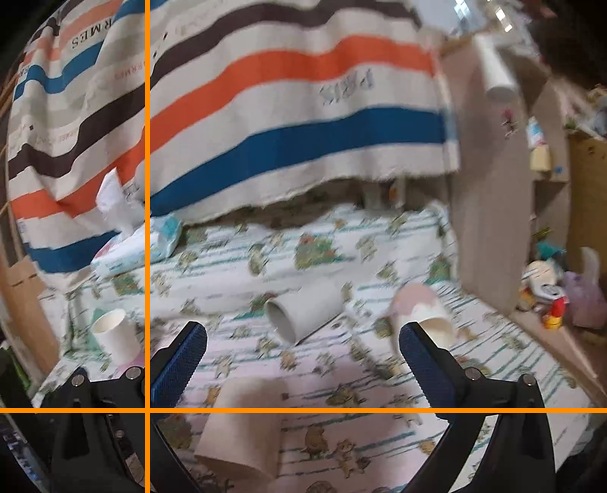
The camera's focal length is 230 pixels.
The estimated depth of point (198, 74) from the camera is 285 mm.
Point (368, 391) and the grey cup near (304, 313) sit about 143 mm from each other.
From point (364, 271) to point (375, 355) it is 175 mm.
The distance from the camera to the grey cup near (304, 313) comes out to 330 mm.
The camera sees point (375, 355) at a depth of 304 mm.
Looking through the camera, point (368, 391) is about 241 mm away.
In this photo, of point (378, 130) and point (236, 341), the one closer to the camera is point (378, 130).
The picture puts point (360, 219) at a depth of 418 mm.
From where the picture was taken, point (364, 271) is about 436 mm away.
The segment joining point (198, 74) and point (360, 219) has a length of 406 mm.
